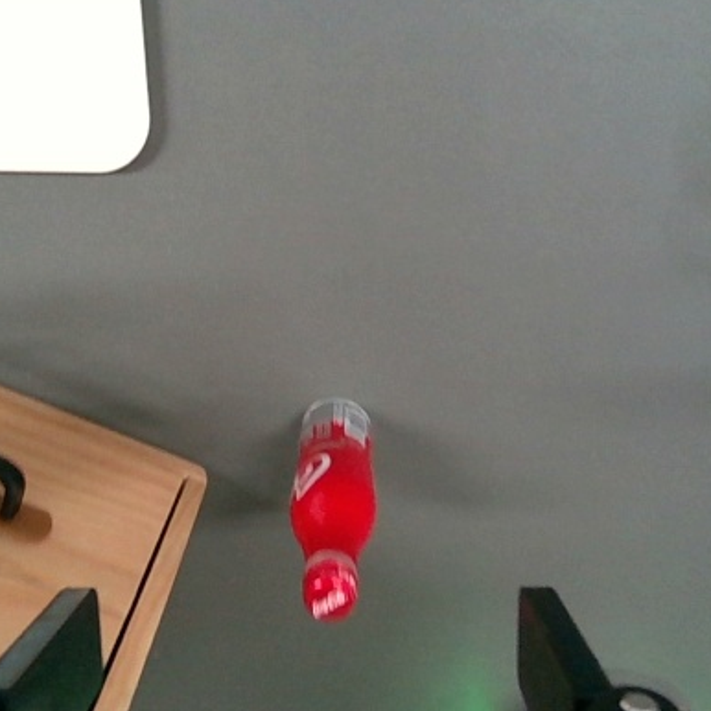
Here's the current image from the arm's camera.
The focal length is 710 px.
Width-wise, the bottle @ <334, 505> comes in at 4.9 centimeters.
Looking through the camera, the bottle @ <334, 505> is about 40.7 centimeters away.
